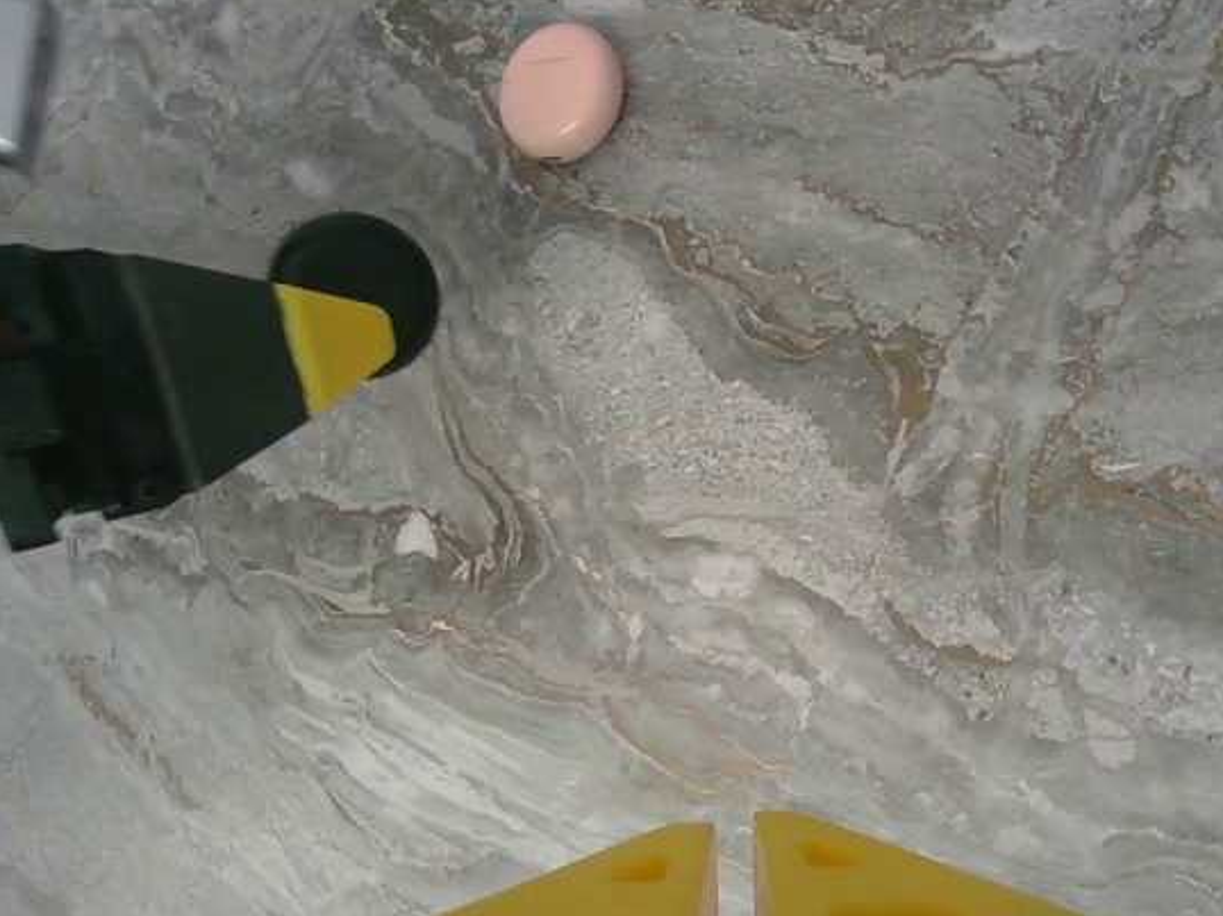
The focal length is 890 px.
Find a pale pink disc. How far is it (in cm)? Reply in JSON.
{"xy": [562, 89], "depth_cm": 31.8}
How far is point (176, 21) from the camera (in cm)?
44.9
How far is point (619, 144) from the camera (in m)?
0.330
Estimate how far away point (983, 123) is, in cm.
27.5
